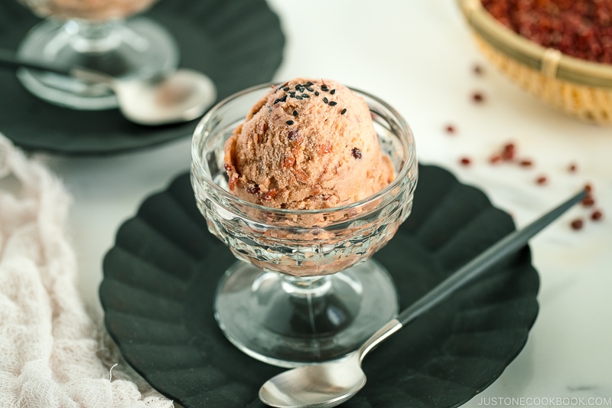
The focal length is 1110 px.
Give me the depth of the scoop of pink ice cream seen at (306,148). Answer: 407 mm
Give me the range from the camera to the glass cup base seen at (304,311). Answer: 454 mm
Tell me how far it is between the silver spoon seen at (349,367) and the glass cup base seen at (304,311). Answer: 44 mm
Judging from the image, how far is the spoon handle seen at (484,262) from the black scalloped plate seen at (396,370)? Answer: 59 mm
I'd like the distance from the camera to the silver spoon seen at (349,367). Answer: 417 mm
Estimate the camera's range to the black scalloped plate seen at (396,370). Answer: 424 mm
